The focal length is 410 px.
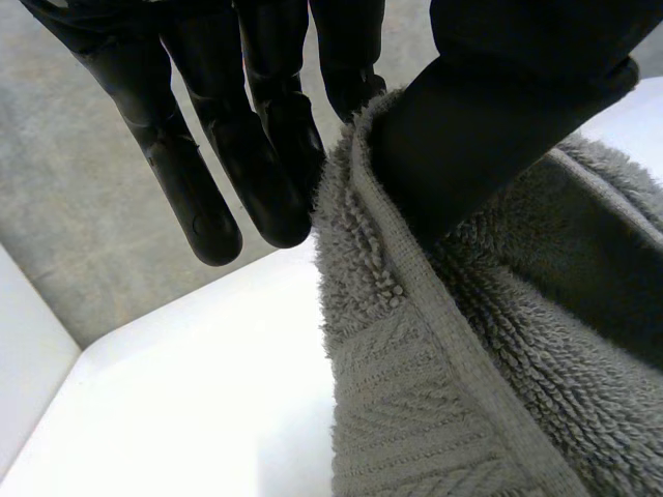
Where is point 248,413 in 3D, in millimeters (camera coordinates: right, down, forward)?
(-79, 152, 380)

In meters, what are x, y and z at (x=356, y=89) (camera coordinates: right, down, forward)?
(0.009, -0.062, 0.154)

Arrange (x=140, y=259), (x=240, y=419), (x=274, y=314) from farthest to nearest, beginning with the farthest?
(x=140, y=259)
(x=274, y=314)
(x=240, y=419)

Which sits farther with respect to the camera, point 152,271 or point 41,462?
point 152,271

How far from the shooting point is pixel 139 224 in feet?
2.256

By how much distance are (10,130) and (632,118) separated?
3.196 ft

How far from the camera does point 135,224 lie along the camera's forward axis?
2.251 feet

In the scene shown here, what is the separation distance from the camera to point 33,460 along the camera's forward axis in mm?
444

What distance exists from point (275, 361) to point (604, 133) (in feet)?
2.061

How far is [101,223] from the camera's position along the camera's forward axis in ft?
2.204

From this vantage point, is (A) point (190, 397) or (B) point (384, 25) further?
(B) point (384, 25)

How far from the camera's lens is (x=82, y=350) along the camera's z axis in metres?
0.716

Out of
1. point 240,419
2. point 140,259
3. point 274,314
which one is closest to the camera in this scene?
point 240,419

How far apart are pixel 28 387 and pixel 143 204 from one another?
311 mm

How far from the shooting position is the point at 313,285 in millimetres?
563

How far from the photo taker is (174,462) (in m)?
0.359

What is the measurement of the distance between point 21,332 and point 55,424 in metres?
0.165

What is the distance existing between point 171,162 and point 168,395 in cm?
40.8

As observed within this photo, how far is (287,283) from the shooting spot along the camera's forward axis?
0.603 meters

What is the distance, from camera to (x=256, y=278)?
2.214ft

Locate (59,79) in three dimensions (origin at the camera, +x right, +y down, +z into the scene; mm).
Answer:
(-409, -260, 604)

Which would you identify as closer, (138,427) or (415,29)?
(138,427)

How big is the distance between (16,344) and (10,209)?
0.218m
